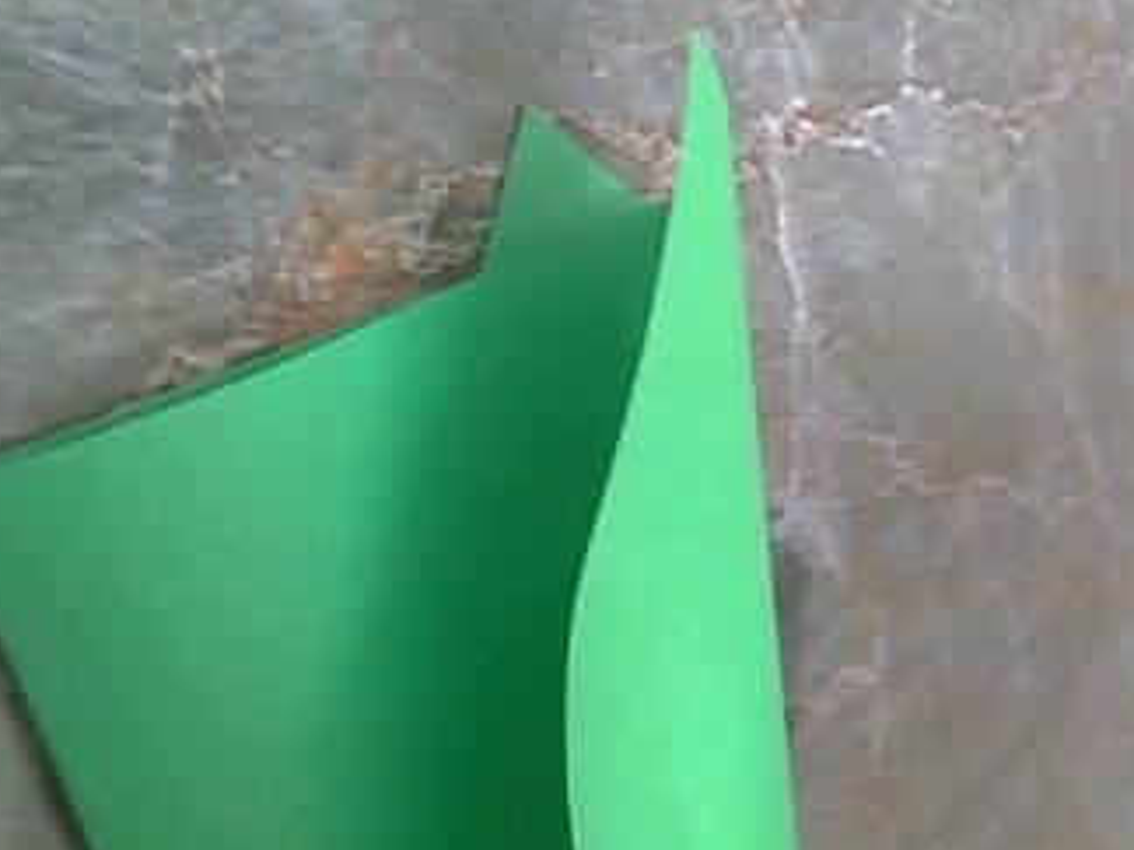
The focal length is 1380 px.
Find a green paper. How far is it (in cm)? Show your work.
Pixel: (386, 617)
Endpoints: (20, 681), (767, 564)
Size in the image = sqrt((767 - 20)^2 + (681 - 564)^2) = 756 px
Actual size: about 5.4 cm
Depth = focal length * actual size / size in the image = 1380 * 5.4 / 756 = 9.9 cm
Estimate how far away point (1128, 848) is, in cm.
22.8
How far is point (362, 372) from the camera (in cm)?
10.2
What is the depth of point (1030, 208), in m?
0.195
